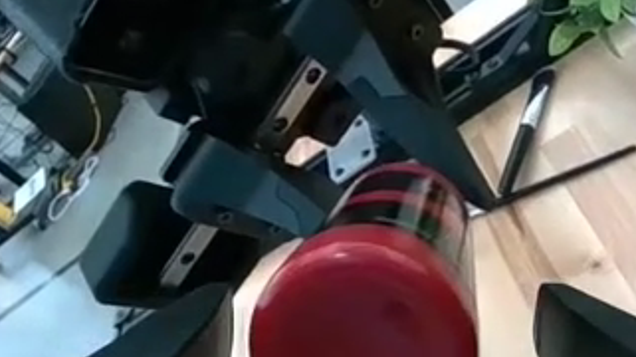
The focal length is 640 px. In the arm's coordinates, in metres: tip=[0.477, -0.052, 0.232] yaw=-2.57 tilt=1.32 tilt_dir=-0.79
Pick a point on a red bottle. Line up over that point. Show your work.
Red bottle: at (365, 316)
Spot straight below the gripper: (387, 308)
Error right in the picture ≈ 0.005 m (measured parallel to the ground, though from here the point appears left of the landing spot)
Error up in the picture ≈ -0.014 m
Picture right, in the arm's axes = (cos(yaw), sin(yaw)) = (cos(-2.57), sin(-2.57)) = (-0.841, -0.541)
Picture up, in the arm's axes = (-sin(yaw), cos(yaw)) = (0.541, -0.841)
Move = error right × picture right + error up × picture up = 0.005 × (-0.841, -0.541) + (-0.014) × (0.541, -0.841) = (-0.012, 0.009) m
Target = tip + move = (0.477, -0.052) + (-0.012, 0.009) = (0.465, -0.043) m
Length of the move = √((-0.012)² + 0.009²) = 0.015 m
Lined up before moving (within 0.02 m)? 0.015 < 0.02, so yes
